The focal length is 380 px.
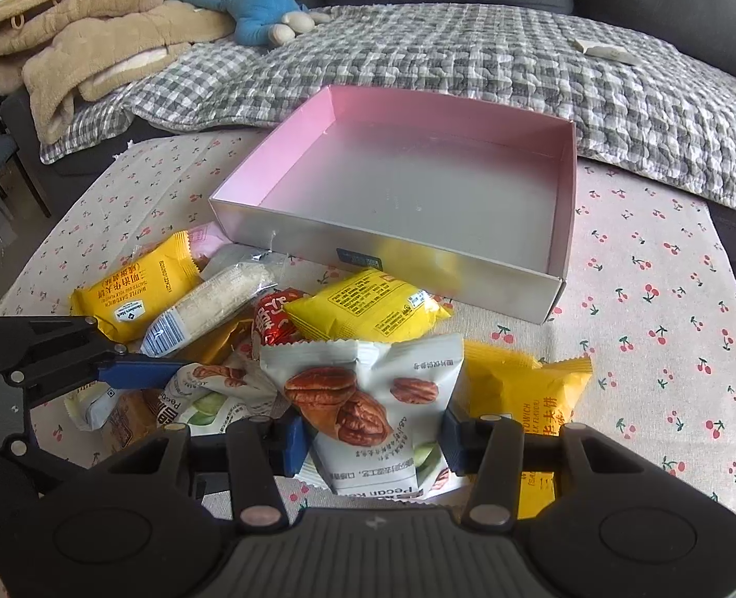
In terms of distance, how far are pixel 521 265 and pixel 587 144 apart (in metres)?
0.172

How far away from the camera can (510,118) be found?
0.314 m

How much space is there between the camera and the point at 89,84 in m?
0.527

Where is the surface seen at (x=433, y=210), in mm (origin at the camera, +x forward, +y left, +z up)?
(297, -52, 69)

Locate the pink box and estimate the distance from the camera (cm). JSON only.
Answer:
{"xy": [429, 203], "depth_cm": 30.3}

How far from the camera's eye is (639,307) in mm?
223

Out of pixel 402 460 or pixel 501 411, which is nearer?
pixel 402 460

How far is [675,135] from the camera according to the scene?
278 millimetres

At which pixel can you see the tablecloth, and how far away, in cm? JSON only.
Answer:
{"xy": [653, 323], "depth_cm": 21.4}

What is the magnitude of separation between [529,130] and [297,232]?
233 mm

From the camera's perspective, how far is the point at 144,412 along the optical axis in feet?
0.666

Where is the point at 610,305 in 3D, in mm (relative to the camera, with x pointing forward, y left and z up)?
(228, -165, -3)

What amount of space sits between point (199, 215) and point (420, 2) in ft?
2.217

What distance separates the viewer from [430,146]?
0.349 meters

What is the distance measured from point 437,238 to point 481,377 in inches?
5.05

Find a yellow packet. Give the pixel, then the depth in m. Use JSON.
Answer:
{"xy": [366, 307], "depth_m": 0.194}

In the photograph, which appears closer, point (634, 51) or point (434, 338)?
point (434, 338)

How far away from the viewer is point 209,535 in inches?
1.83

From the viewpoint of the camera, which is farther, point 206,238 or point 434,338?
point 206,238

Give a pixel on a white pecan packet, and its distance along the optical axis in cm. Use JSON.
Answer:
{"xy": [371, 405], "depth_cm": 11.4}

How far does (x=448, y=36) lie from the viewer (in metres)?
0.441
